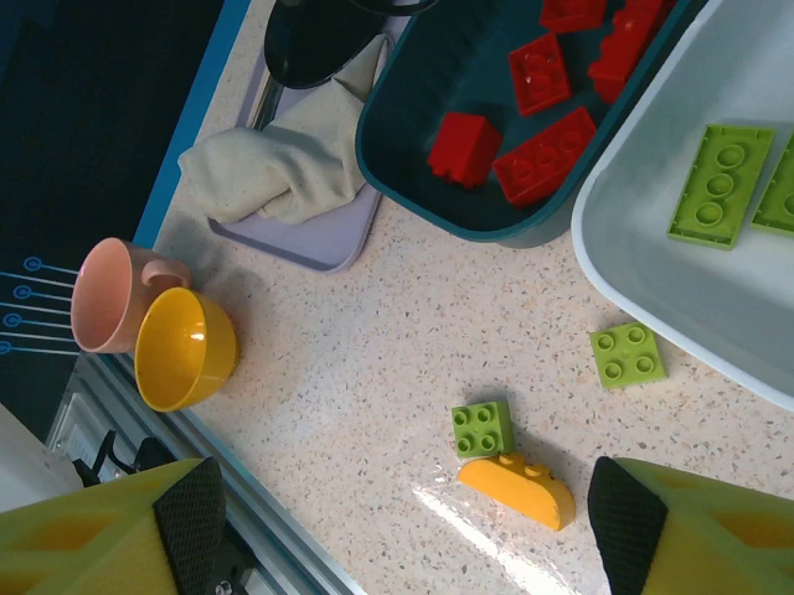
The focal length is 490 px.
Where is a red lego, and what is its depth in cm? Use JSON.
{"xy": [467, 143], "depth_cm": 32.2}
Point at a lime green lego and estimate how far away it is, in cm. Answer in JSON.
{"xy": [732, 155], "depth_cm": 25.3}
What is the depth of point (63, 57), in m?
0.522
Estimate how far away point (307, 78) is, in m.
0.445
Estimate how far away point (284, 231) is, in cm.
45.4
